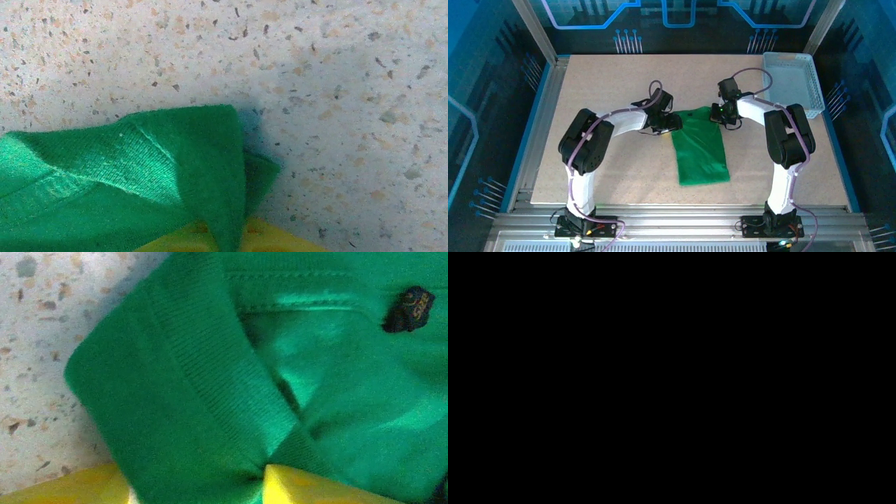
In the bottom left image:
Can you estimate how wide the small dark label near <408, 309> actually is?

around 1.5 cm

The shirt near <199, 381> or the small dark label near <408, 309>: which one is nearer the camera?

the shirt

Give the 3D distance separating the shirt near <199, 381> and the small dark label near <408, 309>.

around 9.0 cm

